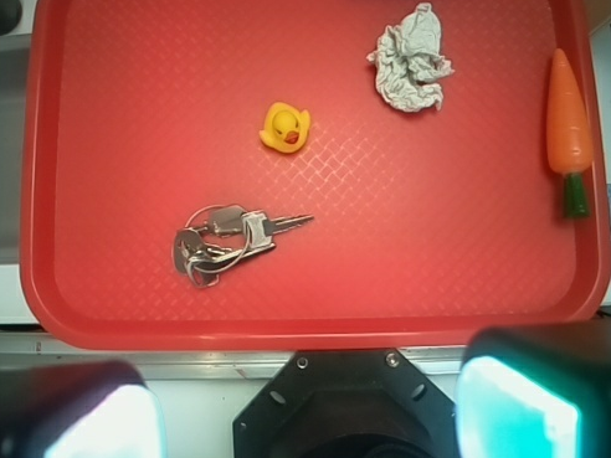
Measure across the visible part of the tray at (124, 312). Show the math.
Real span ≈ 41.6 cm
Edge pixels: (25, 145), (600, 145)
Apparent span = 600 − 25 = 575 px
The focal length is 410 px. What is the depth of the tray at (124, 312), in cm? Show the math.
Distance = focal length × real span / apparent span = 410 × 41.6 / 575 = 29.7 cm
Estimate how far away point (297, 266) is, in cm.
29.1
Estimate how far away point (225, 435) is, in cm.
28.5
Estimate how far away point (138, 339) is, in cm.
27.8
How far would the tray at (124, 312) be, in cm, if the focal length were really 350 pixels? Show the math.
Distance = focal length × real span / apparent span = 350 × 41.6 / 575 = 25.3 cm
